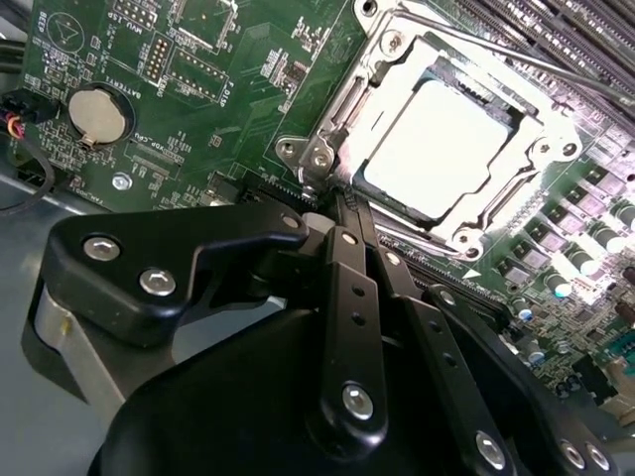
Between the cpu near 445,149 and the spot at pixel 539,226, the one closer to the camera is the cpu near 445,149.
